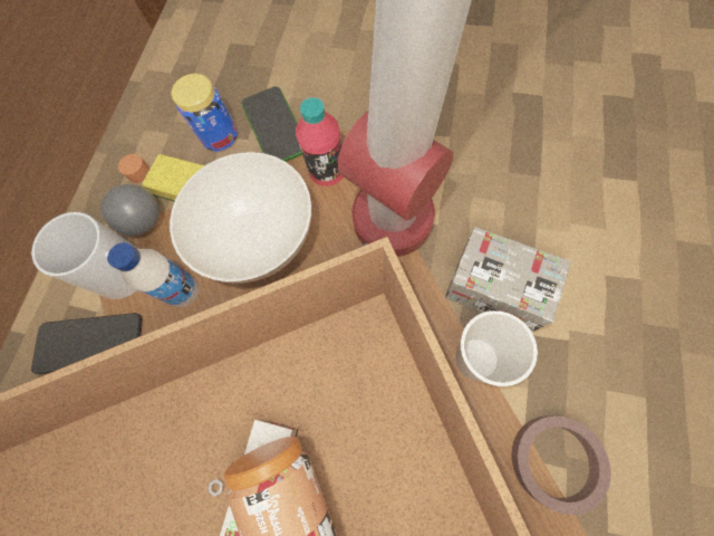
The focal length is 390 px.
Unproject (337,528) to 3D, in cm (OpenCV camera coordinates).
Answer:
(-2.2, 29.8, 45.2)

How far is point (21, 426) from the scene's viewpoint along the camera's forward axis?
1.453 ft

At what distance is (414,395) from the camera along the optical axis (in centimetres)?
49.4

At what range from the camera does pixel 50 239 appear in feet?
1.651

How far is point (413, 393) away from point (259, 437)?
0.191 m

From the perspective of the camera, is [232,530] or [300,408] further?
[300,408]

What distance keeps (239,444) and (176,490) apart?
88 millimetres

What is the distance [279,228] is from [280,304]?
7.70 inches

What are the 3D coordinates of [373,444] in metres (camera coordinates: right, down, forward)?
(0.020, 0.214, 0.478)

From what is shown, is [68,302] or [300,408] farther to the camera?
[68,302]

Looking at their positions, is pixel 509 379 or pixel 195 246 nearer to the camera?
pixel 509 379

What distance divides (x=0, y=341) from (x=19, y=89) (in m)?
1.094

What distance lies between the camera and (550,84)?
2.107 ft

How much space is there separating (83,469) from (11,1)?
2.420 meters

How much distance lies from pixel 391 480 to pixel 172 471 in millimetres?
267

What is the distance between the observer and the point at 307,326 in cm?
53.2

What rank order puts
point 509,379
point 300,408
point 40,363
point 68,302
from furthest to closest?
point 68,302 → point 40,363 → point 300,408 → point 509,379

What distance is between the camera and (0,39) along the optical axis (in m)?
1.787

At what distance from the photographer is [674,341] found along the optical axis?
1.633 ft

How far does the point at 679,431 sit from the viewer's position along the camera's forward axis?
0.464 m

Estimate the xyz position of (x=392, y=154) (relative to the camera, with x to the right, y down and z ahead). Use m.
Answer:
(0.034, -0.110, 0.384)

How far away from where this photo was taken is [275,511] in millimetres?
359

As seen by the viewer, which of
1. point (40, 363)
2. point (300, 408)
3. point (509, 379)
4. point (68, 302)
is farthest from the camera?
point (68, 302)
